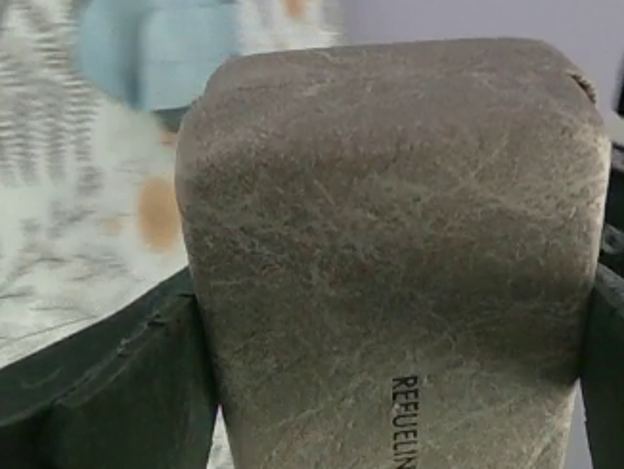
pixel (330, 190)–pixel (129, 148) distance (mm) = 360
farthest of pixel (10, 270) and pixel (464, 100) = pixel (10, 270)
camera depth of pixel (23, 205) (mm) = 378
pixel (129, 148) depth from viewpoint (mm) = 450
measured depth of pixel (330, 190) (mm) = 109
